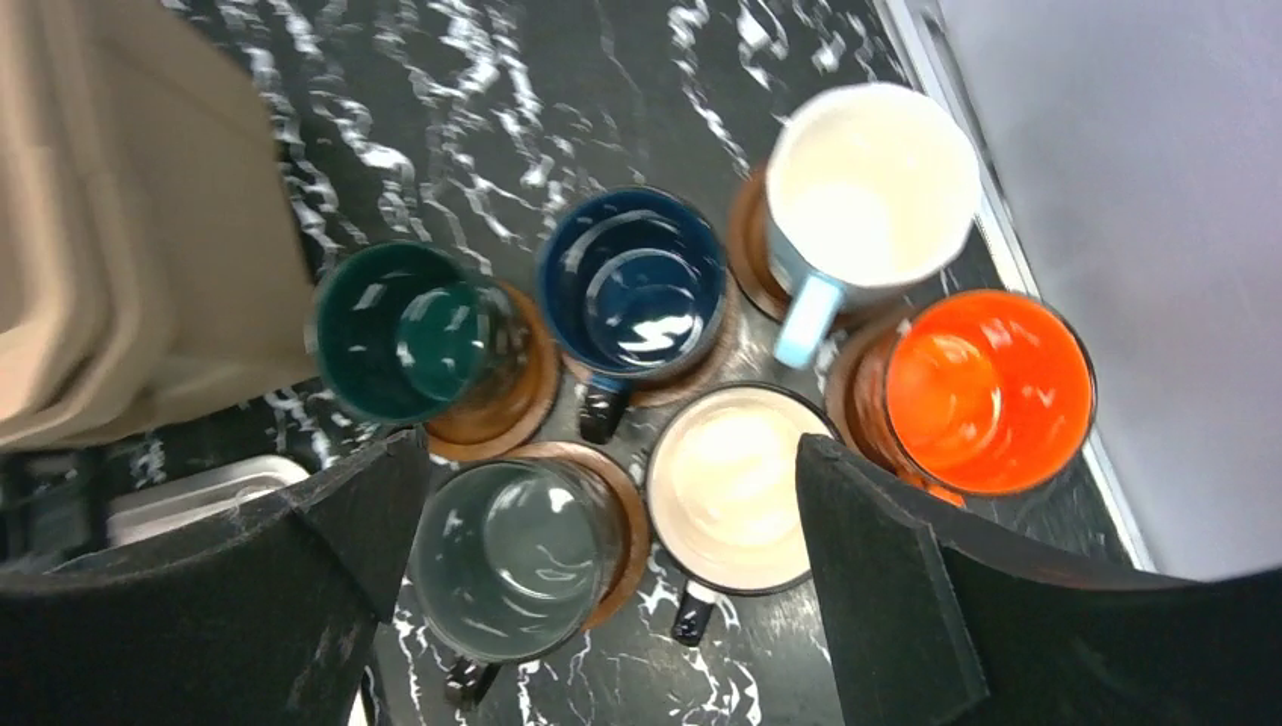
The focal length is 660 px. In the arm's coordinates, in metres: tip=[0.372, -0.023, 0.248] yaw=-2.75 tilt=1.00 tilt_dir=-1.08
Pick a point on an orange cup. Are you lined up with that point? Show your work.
Orange cup: at (972, 386)
Where the gripper would land if lowered straight down: (666, 447)
Error right in the image ≈ 0.156 m
Error up in the image ≈ 0.031 m
Image right, in the arm's axes = (cos(yaw), sin(yaw)) = (cos(-2.75), sin(-2.75)) = (-0.924, -0.382)
Image up, in the arm's axes = (-sin(yaw), cos(yaw)) = (0.382, -0.924)
Move = error right · image right + error up · image up = 0.156 · (-0.924, -0.382) + 0.031 · (0.382, -0.924) = (-0.132, -0.088) m
Goal = tip + move = (0.372, -0.023) + (-0.132, -0.088) = (0.240, -0.111) m
Distance to move = √((-0.132)² + (-0.088)²) = 0.159 m
Lined up (within 0.02 m)? 0.159 ≥ 0.02, so no
